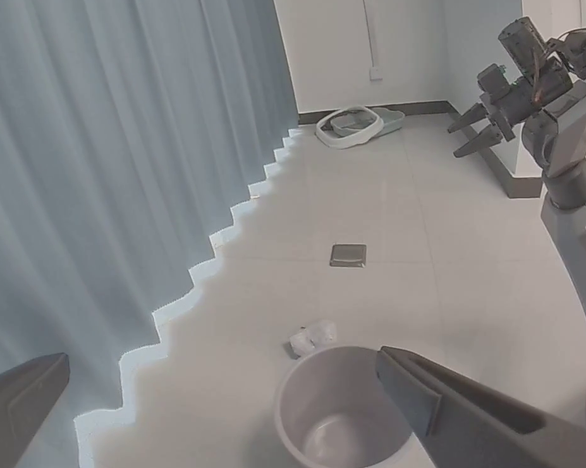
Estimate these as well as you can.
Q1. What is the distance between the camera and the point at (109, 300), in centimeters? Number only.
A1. 73.2

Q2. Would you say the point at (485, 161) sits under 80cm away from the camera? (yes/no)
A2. no

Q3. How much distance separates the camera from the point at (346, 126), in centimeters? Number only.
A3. 207.5

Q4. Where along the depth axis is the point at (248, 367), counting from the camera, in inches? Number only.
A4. 32.4

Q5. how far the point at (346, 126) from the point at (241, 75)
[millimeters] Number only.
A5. 920

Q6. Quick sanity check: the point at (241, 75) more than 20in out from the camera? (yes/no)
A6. yes

